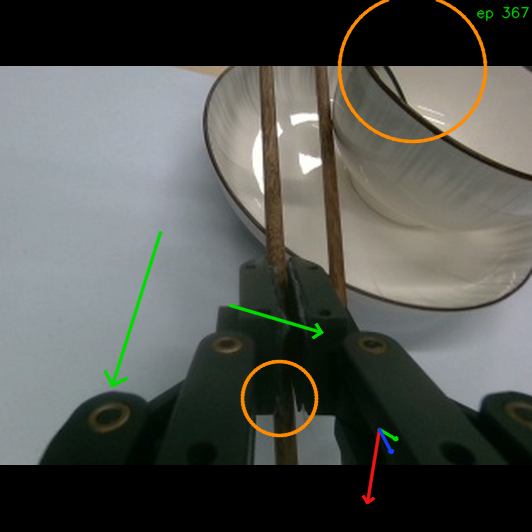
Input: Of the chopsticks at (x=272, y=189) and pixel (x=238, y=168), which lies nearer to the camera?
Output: the chopsticks at (x=272, y=189)
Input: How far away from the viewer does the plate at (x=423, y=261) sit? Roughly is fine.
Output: 19 centimetres
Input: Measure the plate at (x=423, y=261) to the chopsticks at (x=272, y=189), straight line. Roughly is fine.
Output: 10 centimetres
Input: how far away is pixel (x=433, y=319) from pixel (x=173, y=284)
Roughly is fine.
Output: 12 centimetres
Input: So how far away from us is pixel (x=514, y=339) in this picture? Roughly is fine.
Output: 19 centimetres
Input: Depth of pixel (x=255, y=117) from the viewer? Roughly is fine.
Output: 21 centimetres
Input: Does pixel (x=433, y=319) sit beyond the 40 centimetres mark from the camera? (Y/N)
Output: N
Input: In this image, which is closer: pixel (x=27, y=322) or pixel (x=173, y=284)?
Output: pixel (x=27, y=322)
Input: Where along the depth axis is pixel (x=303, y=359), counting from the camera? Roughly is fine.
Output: 8 centimetres
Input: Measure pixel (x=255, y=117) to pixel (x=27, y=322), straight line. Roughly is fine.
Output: 16 centimetres
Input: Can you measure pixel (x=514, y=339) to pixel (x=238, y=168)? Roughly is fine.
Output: 16 centimetres
